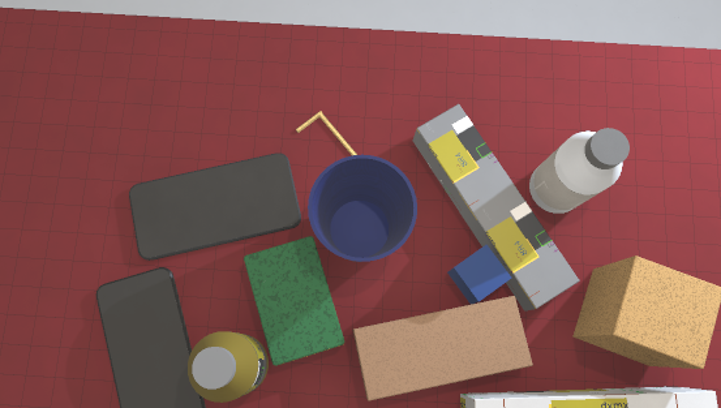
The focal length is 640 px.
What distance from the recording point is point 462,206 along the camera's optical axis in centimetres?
59.6

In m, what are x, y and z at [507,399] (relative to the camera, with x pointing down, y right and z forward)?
(0.157, 0.118, 0.515)

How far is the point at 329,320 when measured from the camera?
55.8 cm

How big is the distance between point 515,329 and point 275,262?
21.7 centimetres

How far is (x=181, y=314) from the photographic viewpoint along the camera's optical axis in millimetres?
580

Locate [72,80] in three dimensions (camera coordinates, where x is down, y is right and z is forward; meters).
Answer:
(-0.124, -0.290, 0.635)

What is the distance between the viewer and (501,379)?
0.58 m

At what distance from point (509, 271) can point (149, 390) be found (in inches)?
13.31

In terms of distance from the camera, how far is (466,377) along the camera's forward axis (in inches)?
21.39

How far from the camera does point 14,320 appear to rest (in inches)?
22.87

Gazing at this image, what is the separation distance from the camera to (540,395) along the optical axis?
0.53 metres

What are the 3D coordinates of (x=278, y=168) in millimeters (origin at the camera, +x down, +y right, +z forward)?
(-34, -79, 611)

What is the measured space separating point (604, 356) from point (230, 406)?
0.34 metres

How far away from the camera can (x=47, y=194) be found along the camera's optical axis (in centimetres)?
60.8

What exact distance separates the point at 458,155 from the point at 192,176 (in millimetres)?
252

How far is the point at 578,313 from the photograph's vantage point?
0.60 meters
